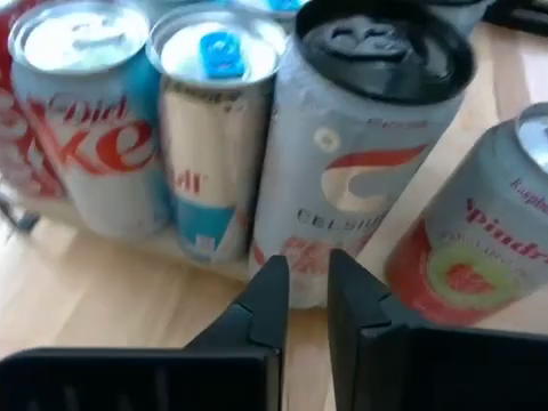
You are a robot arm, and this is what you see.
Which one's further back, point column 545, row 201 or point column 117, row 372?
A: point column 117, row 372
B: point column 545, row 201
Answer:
B
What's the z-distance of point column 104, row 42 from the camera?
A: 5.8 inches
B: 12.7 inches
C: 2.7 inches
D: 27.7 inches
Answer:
A
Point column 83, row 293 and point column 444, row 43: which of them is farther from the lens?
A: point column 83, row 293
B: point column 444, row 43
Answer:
A
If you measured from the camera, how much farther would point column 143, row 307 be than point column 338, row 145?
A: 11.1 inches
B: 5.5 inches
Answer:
B
